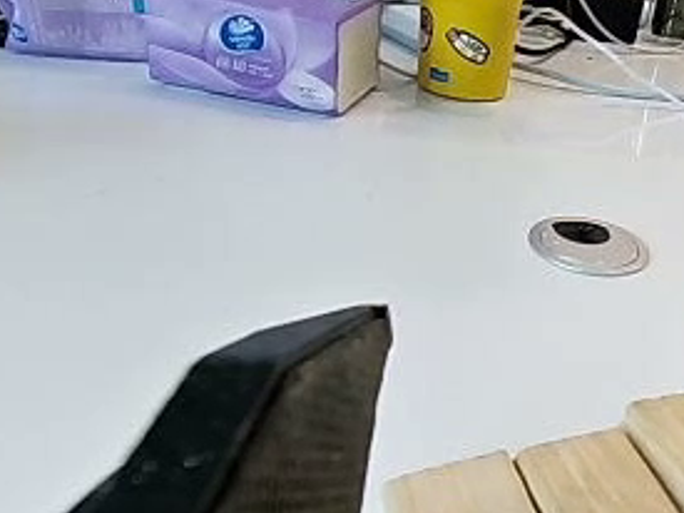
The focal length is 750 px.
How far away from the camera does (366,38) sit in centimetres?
52.9

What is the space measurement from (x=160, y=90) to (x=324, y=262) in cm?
23.9

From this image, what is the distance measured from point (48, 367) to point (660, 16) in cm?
76.3

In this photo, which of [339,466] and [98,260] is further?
[98,260]

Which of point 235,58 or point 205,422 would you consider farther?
point 235,58

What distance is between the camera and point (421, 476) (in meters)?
0.190

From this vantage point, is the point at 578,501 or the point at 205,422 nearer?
the point at 205,422

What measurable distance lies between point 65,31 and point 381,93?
20.0 centimetres

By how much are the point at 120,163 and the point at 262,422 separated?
356mm

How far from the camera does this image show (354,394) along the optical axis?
8.8 centimetres

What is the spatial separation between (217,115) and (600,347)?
0.291 m

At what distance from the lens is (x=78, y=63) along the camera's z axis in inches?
21.70

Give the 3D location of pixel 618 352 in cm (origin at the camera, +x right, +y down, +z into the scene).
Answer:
(10.3, 3.7, 27.0)

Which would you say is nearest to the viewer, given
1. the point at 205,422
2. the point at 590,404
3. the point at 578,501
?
the point at 205,422

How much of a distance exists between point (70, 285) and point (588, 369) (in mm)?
189

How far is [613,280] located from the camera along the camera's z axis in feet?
1.040

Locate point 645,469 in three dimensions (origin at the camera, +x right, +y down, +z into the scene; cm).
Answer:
(8.0, 5.8, 18.9)

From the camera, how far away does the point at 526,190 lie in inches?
15.97

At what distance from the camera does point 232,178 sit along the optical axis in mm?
399

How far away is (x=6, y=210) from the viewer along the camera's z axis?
356mm

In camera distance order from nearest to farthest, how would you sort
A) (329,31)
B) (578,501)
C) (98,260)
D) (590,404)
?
(578,501) < (590,404) < (98,260) < (329,31)

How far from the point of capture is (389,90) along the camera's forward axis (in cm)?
55.9

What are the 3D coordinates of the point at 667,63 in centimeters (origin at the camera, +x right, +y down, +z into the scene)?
(32.6, -19.9, 71.8)
